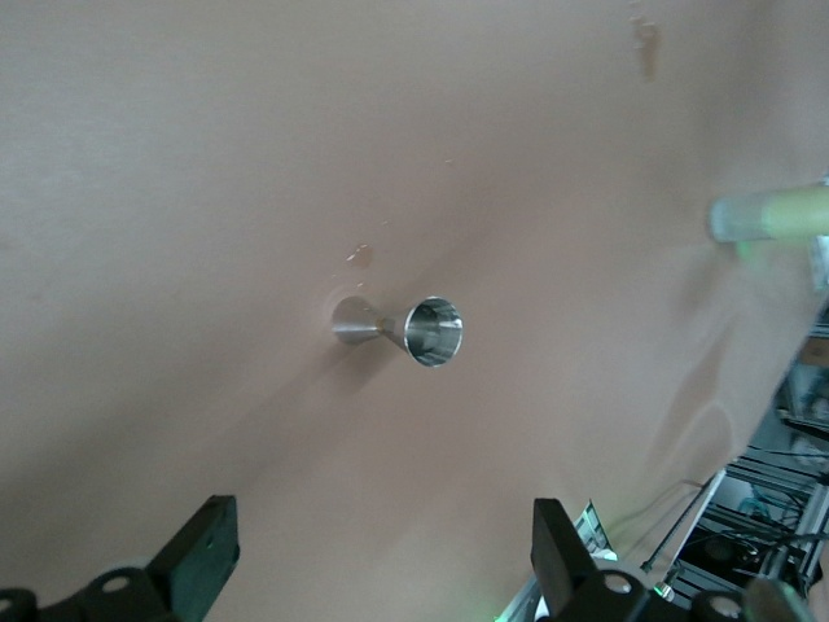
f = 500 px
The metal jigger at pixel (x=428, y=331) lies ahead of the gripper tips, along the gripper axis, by nine inches.
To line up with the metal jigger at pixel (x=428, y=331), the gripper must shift right.
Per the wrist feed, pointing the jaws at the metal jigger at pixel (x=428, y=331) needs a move up.
